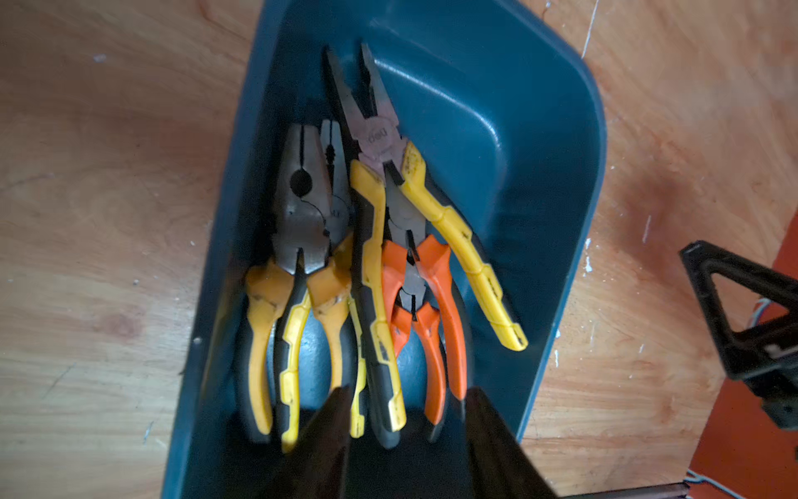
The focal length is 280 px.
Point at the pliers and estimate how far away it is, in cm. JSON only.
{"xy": [303, 281], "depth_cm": 13.0}
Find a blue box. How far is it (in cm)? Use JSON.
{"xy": [494, 94], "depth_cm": 16.5}
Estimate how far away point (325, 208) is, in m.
0.124
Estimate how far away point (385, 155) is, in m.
0.137
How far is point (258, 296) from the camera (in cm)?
12.2
